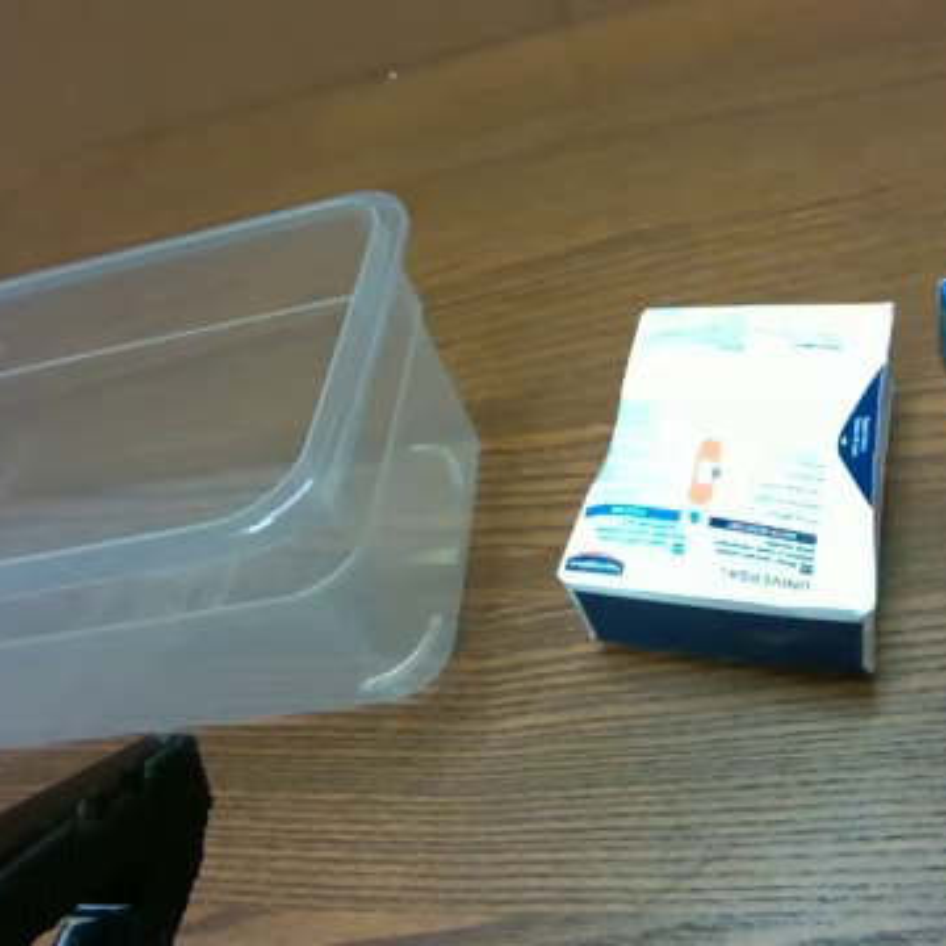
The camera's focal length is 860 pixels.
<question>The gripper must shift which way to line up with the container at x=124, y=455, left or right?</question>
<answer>left</answer>
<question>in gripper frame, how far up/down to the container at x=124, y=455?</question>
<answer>down 6.6 cm</answer>
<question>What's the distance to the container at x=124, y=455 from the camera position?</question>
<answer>34.1 cm</answer>
